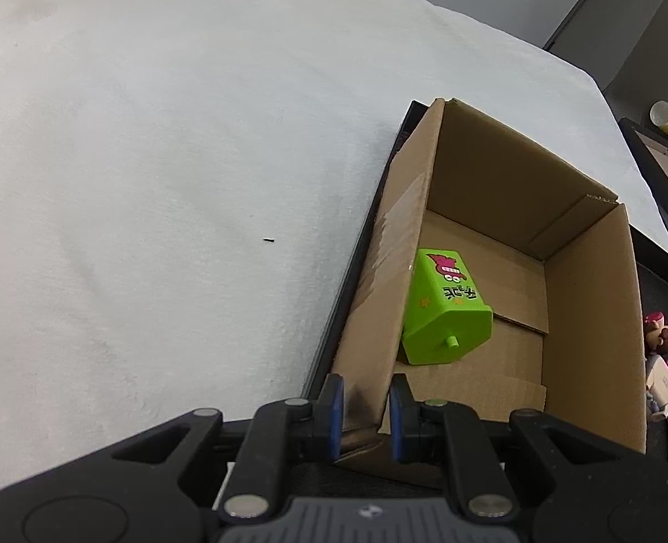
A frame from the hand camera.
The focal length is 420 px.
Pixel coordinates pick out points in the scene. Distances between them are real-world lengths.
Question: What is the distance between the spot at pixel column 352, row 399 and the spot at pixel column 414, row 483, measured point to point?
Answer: Somewhere around 8.5 centimeters.

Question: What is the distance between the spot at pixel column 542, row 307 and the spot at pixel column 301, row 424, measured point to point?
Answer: Somewhere around 25.6 centimeters.

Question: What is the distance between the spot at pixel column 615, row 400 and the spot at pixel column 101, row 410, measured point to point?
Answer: Somewhere around 28.4 centimeters.

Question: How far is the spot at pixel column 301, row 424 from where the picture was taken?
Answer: I'd estimate 9.7 centimeters.

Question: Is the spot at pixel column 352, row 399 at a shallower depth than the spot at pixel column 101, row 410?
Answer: yep

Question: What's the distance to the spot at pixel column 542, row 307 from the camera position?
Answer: Estimated at 29.1 centimeters.

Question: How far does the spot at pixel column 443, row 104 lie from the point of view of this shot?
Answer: 21.9 centimeters or so.

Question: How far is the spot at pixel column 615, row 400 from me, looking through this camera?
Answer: It's about 18.7 centimeters away.

